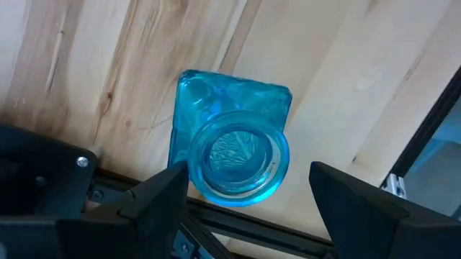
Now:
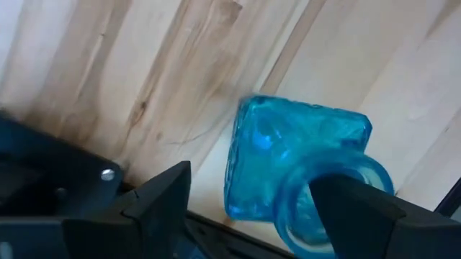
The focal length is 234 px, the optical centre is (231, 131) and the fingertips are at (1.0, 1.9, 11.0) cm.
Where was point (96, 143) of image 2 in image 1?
[70, 134]
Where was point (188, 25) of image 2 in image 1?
[141, 17]
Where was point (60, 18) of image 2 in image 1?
[17, 17]
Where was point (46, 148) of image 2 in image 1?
[22, 142]
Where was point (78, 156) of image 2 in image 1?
[53, 147]
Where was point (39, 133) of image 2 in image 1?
[14, 129]
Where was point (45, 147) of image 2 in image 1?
[20, 141]
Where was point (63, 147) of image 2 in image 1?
[38, 140]
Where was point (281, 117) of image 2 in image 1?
[208, 88]
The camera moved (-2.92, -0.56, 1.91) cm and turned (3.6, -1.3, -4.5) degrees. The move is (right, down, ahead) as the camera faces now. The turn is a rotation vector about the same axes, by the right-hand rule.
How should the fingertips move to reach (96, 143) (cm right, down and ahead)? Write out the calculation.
In image 1: (70, 134)
Lens distortion: small
Without the rotation = (70, 134) rotated by (-3.6, 1.3, 4.5) degrees = (77, 136)
Shift in x = 77 - 96 = -19 px
Pixels from centre = 77 - 231 = -154 px
Depth = (focal length * move right - pixels from centre * move ahead) / shift = (234 * (-2.92) - (-154) * 1.91) / (-19) = (-683.28 - (-294.14)) / (-19) = -389.14 / (-19) = 20.5 cm
Right of the camera = (x - centre x) * depth / focal length = (96 - 231) * 20.5 / 234 = -11.8 cm
Down from the camera = (y - centre y) * depth / focal length = (143 - 131) * 20.5 / 234 = 1.1 cm
From the fingertips = (right, down, depth) - fingertips = (-11.8, 1.1, 20.5) - (1.0, 1.9, 11.0) = (-12.8, -0.8, 9.5) cm
Would closing now pinch that exact spot? no
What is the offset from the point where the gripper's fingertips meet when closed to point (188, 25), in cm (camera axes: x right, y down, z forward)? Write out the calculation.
In image 1: (141, 17)
Lens distortion: small
Without the rotation = (141, 17) rotated by (-3.6, 1.3, 4.5) degrees = (158, 29)
Shift in x = 158 - 188 = -30 px
Pixels from centre = 158 - 231 = -73 px
Depth = (focal length * move right - pixels from centre * move ahead) / shift = (234 * (-2.92) - (-73) * 1.91) / (-30) = (-683.28 - (-139.43)) / (-30) = -543.85 / (-30) = 18.1 cm
Right of the camera = (x - centre x) * depth / focal length = (188 - 231) * 18.1 / 234 = -3.3 cm
Down from the camera = (y - centre y) * depth / focal length = (25 - 131) * 18.1 / 234 = -8.2 cm
From the fingertips = (right, down, depth) - fingertips = (-3.3, -8.2, 18.1) - (1.0, 1.9, 11.0) = (-4.3, -10.1, 7.1) cm
Would closing now pinch that exact spot? no
